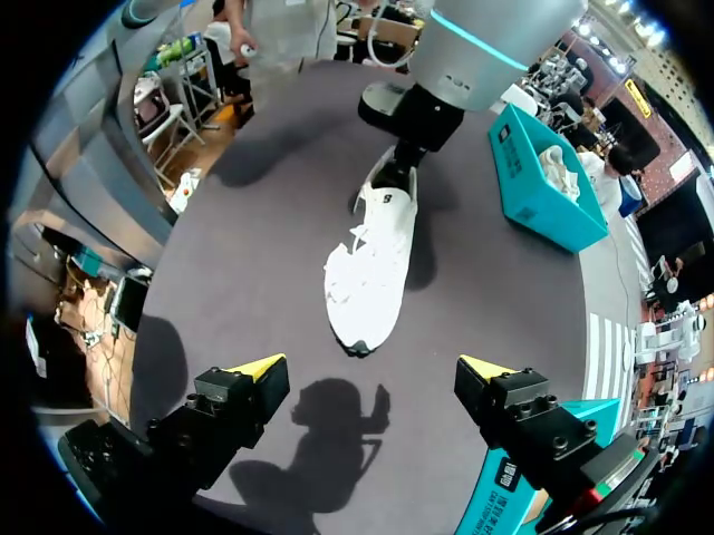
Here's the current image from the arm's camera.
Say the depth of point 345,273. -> 0.282 m
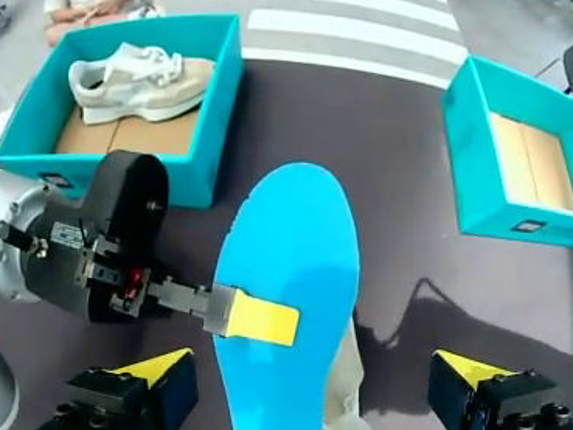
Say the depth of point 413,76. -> 1.662 m
